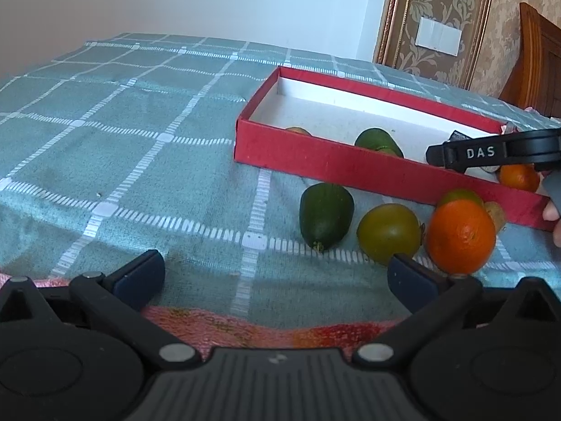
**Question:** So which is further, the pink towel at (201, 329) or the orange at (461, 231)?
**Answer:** I think the orange.

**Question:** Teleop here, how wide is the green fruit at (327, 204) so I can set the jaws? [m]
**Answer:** 0.029 m or so.

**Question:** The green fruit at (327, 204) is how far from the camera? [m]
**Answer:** 0.182 m from the camera.

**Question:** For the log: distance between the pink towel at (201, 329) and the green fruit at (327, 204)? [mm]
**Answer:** Approximately 95 mm.

